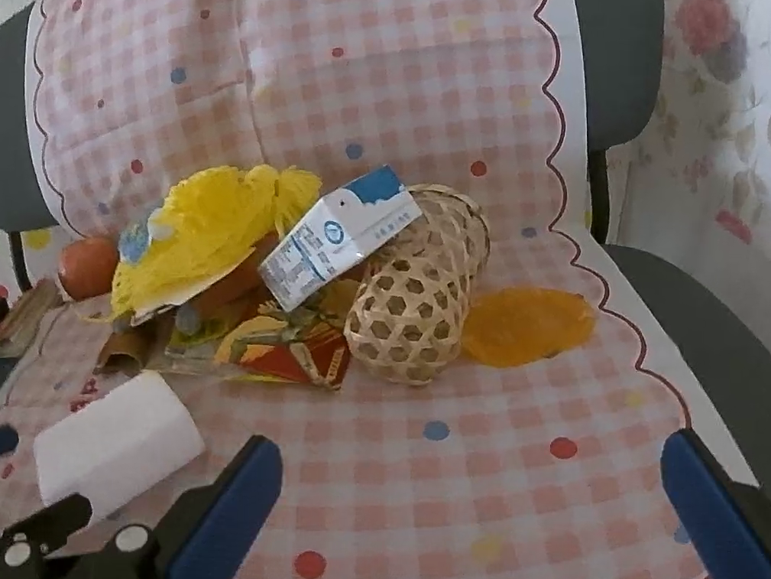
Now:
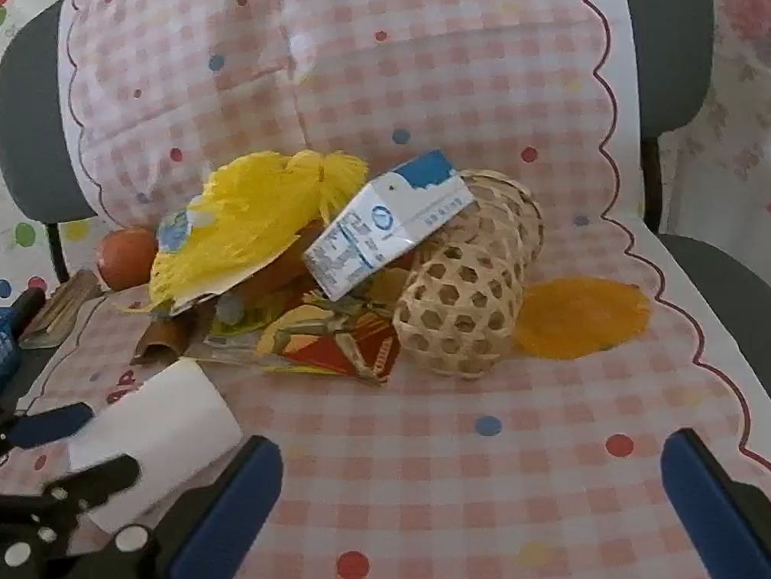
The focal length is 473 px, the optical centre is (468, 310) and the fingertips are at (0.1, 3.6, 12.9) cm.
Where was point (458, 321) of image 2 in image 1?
[406, 331]
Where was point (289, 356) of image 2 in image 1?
[246, 365]
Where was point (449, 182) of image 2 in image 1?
[398, 197]
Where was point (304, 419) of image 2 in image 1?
[262, 426]
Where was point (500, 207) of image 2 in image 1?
[447, 221]
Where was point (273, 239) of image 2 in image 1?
[231, 251]
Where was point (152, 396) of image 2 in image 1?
[117, 408]
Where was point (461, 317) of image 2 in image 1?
[408, 327]
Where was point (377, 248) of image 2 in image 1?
[328, 261]
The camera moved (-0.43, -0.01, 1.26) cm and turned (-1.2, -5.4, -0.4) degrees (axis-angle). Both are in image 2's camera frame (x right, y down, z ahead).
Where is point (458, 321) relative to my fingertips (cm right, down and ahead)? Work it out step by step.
Match in image 1: (406, 331)
Lens distortion: small
With the camera's turn undone = (406, 331) rotated by (1.2, 5.4, 0.4) degrees = (451, 321)
Parallax in x = 451 − 458 = -7 px, too small to triangulate
Estimated depth ≈ 25.2 cm
Right of the camera = (x − centre x) × depth / focal length = (458 − 468) × 25.2 / 473 = -0.5 cm
Down from the camera = (y − centre y) × depth / focal length = (321 − 310) × 25.2 / 473 = 0.6 cm
Offset = (right, down, depth) − fingertips = (-0.5, 0.6, 25.2) − (0.1, 3.6, 12.9) = (-0.6, -3.0, 12.3) cm
Would closing now pinch that exact spot? no
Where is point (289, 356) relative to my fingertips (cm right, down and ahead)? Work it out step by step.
Match in image 1: (246, 365)
Lens distortion: too large to triangulate
Estimated depth ≈ 27.5 cm
Right of the camera ≈ -11.0 cm
Down from the camera ≈ 2.8 cm
Offset = (right, down, depth) − fingertips = (-11.0, 2.8, 27.5) − (0.1, 3.6, 12.9) = (-11.1, -0.8, 14.6) cm
Would closing now pinch that exact spot? no
